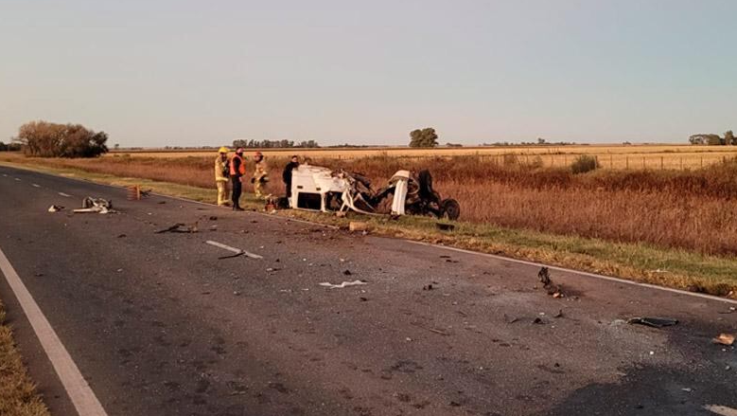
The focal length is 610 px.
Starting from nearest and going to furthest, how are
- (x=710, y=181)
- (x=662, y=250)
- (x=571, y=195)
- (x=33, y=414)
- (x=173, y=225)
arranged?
(x=33, y=414) → (x=662, y=250) → (x=173, y=225) → (x=571, y=195) → (x=710, y=181)

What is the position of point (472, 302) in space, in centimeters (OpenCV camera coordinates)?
(119, 108, 692)

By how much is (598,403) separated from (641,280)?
4.48m

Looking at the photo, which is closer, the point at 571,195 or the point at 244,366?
the point at 244,366

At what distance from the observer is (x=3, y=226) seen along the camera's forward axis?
1412 cm

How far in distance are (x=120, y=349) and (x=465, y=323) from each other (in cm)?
326

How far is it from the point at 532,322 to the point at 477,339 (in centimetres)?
85

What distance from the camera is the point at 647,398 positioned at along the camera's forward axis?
13.8 ft

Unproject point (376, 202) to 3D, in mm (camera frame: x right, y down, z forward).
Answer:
(203, -152, 16297)

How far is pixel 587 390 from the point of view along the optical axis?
4.36m

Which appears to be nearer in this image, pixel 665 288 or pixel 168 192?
pixel 665 288

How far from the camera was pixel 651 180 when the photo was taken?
23437 millimetres

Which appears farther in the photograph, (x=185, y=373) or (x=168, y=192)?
(x=168, y=192)

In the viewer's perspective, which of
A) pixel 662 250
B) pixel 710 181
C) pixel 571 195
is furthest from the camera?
pixel 710 181

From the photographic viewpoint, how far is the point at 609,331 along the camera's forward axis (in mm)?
5799

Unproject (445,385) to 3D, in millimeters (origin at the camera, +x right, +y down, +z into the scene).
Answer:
(570, 1317, 4515)

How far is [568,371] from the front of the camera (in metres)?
4.75

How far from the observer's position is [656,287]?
7.62 meters

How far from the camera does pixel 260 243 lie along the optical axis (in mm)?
11630

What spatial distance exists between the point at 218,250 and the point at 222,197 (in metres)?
9.82

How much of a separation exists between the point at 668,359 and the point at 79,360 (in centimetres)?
491

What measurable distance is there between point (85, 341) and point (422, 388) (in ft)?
10.7

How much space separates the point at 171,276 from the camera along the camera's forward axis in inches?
336
